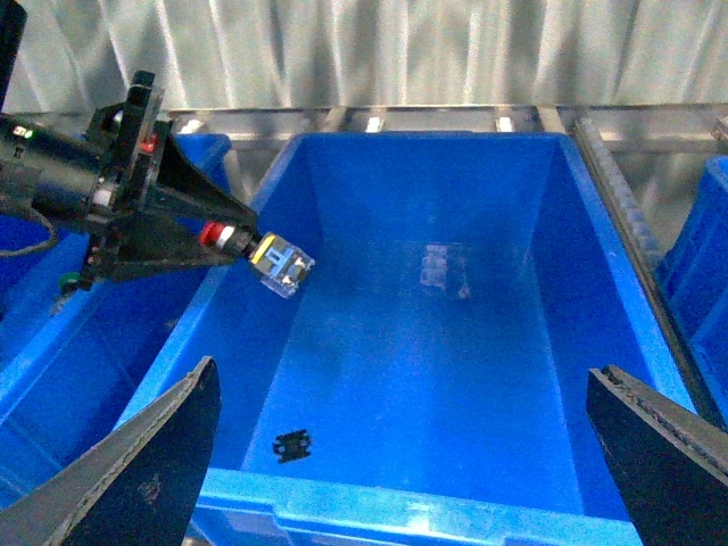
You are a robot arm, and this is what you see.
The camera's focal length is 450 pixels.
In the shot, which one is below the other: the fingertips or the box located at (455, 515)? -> the box located at (455, 515)
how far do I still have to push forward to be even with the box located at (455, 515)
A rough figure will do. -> 2 in
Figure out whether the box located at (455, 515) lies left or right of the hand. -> right
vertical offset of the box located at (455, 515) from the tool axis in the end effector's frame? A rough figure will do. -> down 6 in
